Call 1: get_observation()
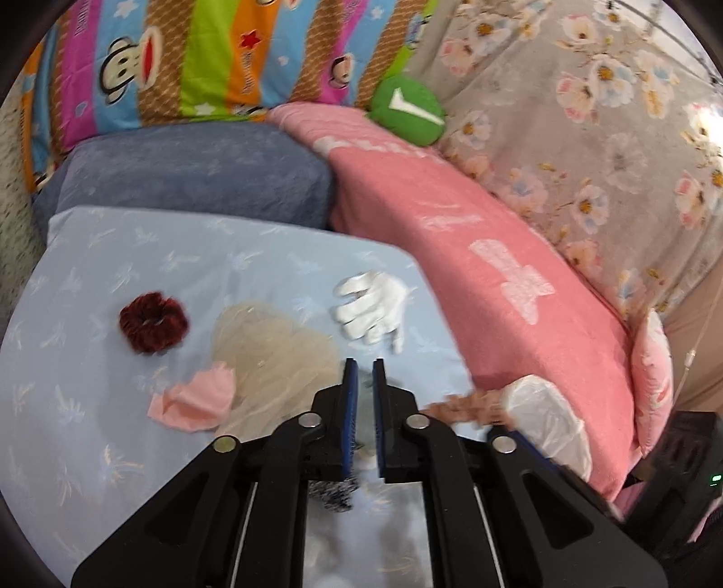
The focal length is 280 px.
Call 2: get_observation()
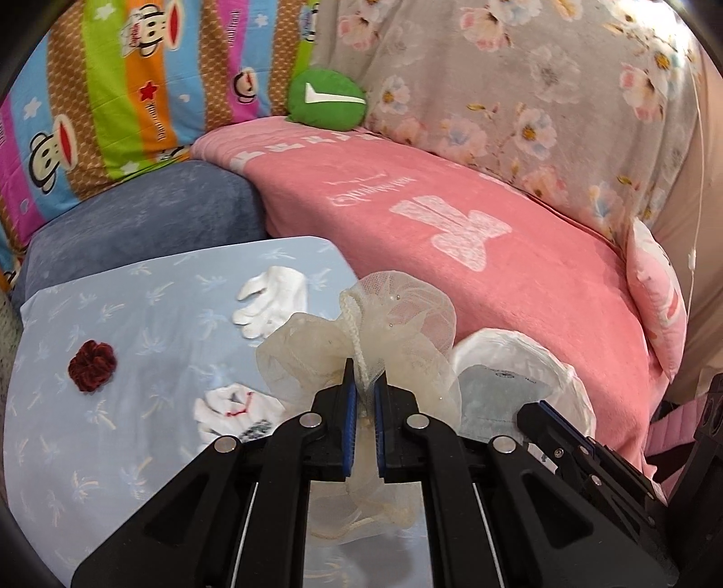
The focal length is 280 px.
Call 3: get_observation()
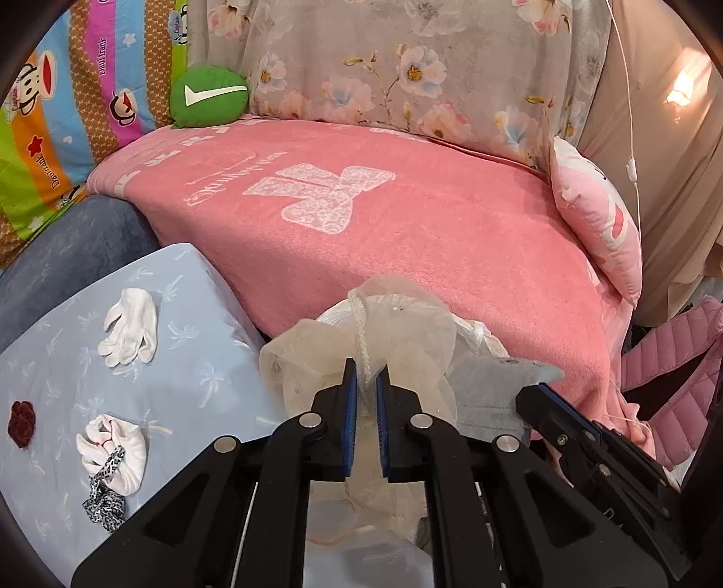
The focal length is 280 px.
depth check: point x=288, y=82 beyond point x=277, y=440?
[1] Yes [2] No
1
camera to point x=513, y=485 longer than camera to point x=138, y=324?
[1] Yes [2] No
2
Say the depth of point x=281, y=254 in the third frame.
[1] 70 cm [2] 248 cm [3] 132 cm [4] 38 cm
4
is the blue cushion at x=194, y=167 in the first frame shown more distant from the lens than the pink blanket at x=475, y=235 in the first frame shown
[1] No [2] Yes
1
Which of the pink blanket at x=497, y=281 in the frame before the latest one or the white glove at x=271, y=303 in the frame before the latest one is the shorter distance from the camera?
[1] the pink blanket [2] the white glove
2
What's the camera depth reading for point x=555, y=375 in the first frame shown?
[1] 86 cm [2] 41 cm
2
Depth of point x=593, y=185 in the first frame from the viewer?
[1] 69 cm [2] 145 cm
1
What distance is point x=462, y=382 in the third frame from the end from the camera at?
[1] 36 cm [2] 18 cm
1
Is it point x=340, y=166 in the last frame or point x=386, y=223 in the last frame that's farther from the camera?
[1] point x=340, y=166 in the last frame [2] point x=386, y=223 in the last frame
1
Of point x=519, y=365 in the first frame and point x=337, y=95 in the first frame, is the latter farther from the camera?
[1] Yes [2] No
1
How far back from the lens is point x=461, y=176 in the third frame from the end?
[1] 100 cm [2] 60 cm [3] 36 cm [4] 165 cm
1
